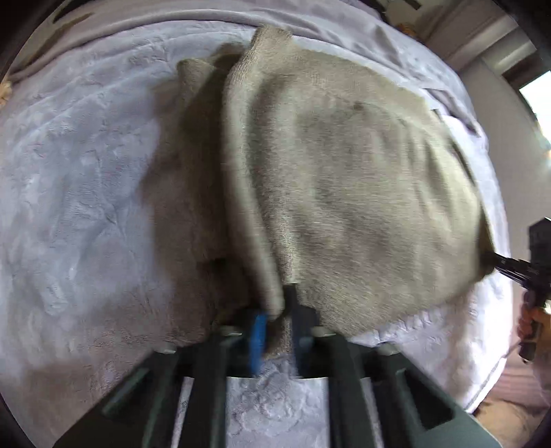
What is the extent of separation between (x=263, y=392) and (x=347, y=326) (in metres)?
0.08

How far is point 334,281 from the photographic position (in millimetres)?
139

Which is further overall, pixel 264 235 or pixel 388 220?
pixel 388 220

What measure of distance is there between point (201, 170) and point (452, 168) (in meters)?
0.30

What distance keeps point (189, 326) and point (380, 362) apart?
4.32 inches

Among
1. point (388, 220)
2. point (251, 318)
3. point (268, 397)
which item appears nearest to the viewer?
point (251, 318)

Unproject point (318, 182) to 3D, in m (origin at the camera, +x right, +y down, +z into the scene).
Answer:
(0.029, -0.037, 0.141)

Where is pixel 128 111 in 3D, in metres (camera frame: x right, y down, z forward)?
(-0.128, -0.108, 0.127)

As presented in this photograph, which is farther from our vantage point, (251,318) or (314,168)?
(314,168)

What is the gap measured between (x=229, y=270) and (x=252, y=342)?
2.47 inches

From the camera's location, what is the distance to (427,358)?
0.15 metres

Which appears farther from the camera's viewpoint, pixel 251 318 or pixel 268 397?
pixel 268 397

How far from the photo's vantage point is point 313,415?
0.12 m

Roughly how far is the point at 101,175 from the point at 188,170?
0.249ft

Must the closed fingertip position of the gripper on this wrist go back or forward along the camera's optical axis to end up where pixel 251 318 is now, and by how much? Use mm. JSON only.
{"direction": "back", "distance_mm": 41}

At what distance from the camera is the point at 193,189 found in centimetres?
13.3

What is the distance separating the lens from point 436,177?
0.18 meters

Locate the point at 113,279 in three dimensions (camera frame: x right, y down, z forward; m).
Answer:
(-0.109, 0.029, 0.110)

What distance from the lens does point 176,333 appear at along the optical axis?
0.378ft

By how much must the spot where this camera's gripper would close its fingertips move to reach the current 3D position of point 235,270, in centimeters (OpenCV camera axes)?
(-2.6, -1.3, 0.0)

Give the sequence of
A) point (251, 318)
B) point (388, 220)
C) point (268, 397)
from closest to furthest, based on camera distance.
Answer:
1. point (251, 318)
2. point (268, 397)
3. point (388, 220)

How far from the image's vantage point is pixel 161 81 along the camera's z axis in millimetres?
135

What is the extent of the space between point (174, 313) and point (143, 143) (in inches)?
4.95

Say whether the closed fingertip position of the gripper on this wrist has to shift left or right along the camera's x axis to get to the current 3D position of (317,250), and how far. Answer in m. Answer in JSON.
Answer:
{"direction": "right", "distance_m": 0.027}

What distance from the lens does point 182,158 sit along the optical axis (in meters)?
0.13

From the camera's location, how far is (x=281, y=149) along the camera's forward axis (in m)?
0.14

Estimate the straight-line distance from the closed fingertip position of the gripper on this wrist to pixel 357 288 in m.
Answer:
0.06
